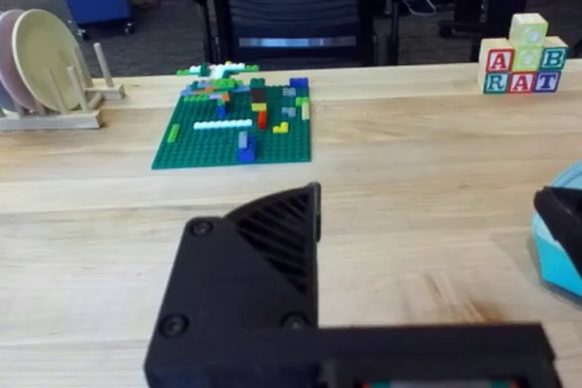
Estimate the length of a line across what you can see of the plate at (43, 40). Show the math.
Actual size: about 11.2 cm
Opposite edges: (42, 11), (48, 108)
Size in pixels = sqrt((48 - 42)^2 + (108 - 11)^2) = 97 px
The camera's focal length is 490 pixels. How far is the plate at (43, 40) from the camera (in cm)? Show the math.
Depth = focal length * actual size / size in pixels = 490 * 11.2 / 97 = 56.6 cm
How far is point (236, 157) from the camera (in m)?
0.498
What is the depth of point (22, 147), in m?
0.530
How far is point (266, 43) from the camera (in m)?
1.498
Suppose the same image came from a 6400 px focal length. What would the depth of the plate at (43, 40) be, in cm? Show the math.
Depth = focal length * actual size / size in pixels = 6400 * 11.2 / 97 = 739.0 cm
